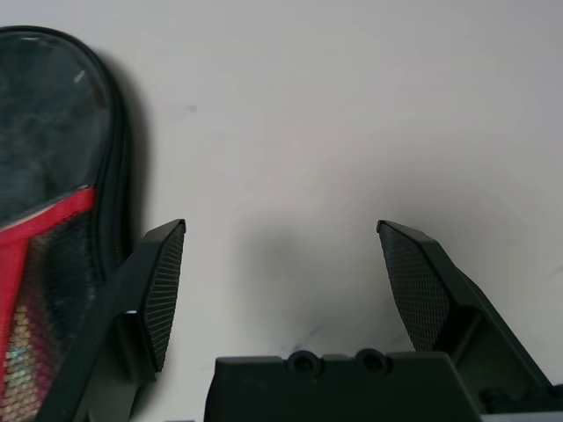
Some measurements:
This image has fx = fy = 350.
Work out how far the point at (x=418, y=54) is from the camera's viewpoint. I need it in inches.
9.5 inches
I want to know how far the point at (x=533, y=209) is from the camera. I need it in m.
0.200 metres
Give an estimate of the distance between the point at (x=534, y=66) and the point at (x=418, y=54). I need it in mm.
75 millimetres
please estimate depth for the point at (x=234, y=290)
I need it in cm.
20.9 centimetres
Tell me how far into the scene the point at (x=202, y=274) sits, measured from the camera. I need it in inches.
8.5 inches
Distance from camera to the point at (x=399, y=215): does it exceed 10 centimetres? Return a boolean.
True
